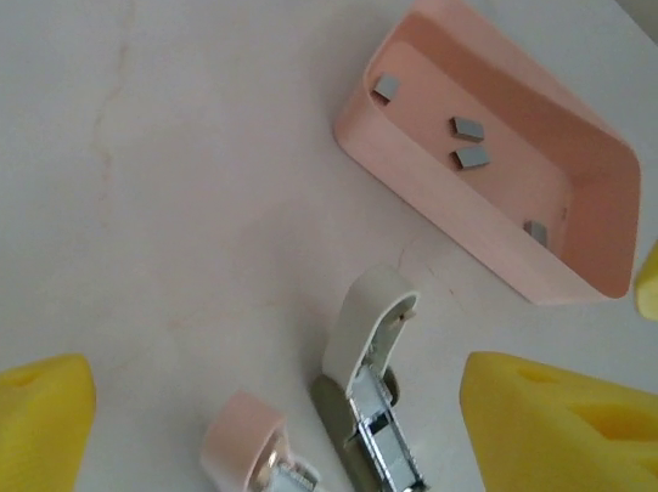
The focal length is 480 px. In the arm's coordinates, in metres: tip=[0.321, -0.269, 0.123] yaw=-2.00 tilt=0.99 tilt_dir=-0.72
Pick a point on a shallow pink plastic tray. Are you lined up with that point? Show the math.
Shallow pink plastic tray: pixel (426, 198)
Spot straight below the gripper: (168, 411)
Gap right in the image ≈ 0.124 m
Gap up in the image ≈ 0.105 m
Image right, in the arm's axes = (cos(yaw), sin(yaw)) = (cos(-2.00), sin(-2.00)) = (-0.416, -0.909)
Image up, in the arm's axes = (-sin(yaw), cos(yaw)) = (0.909, -0.416)
Move = gap right * image right + gap up * image up = 0.124 * (-0.416, -0.909) + 0.105 * (0.909, -0.416) = (0.044, -0.156) m
Target = tip + move = (0.321, -0.269) + (0.044, -0.156) = (0.365, -0.425) m
Distance to move = sqrt(0.044^2 + (-0.156)^2) = 0.162 m
Lined up (within 0.02 m)? 0.162 >= 0.02, so no
